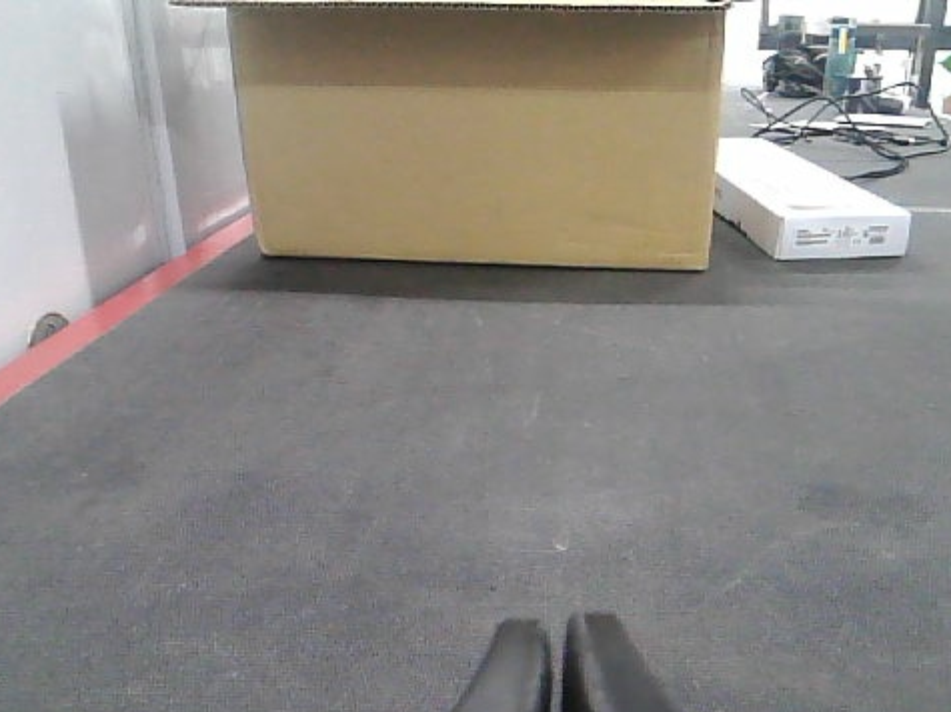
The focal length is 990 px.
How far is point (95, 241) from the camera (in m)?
0.917
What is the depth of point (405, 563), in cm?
46.7
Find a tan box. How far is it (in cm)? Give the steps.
Position in the image: (475, 131)
Opposite edges: (243, 135), (715, 135)
Apparent size = 715 - 243 = 472 px
Real size ≈ 44.6 cm
Depth = focal length × real size / apparent size = 990 × 44.6 / 472 = 93.5 cm
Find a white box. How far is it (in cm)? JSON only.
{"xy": [795, 209], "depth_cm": 104.8}
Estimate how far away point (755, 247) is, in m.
1.084
